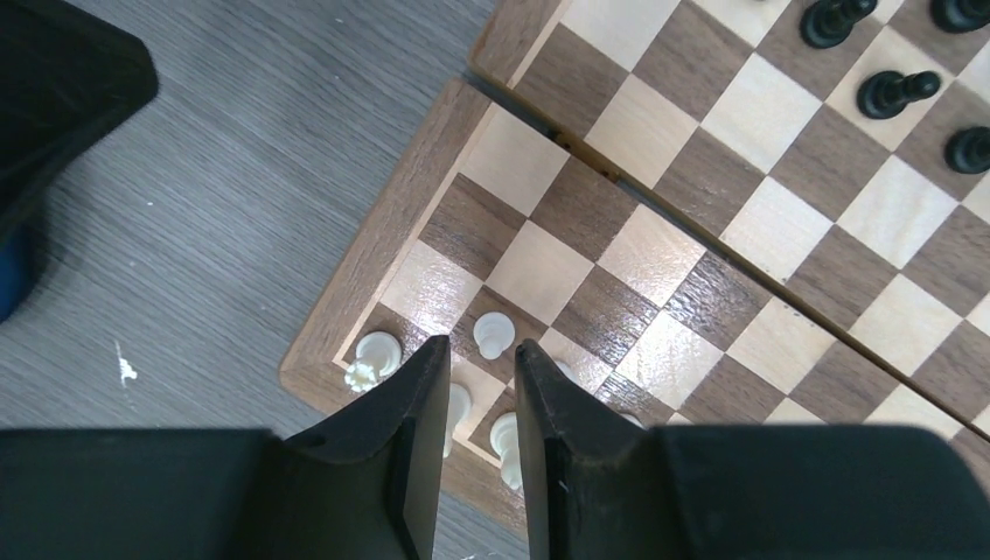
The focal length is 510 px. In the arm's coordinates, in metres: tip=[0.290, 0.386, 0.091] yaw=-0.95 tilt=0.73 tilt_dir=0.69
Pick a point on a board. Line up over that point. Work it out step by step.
Board: at (503, 232)
Going straight down, the gripper lands at: (488, 315)
Error right in the picture ≈ 0.005 m
Error up in the picture ≈ 0.032 m
Picture right, in the arm's axes = (cos(yaw), sin(yaw)) = (cos(-0.95), sin(-0.95)) = (0.582, -0.813)
Picture up, in the arm's axes = (-sin(yaw), cos(yaw)) = (0.813, 0.582)
Move = error right × picture right + error up × picture up = 0.005 × (0.582, -0.813) + 0.032 × (0.813, 0.582) = (0.029, 0.015) m
New position = tip + move = (0.290, 0.386) + (0.029, 0.015) = (0.319, 0.401) m
Distance to move = √(0.029² + 0.015²) = 0.033 m
Lined up before the move (within 0.02 m)? 0.033 ≥ 0.02, so no
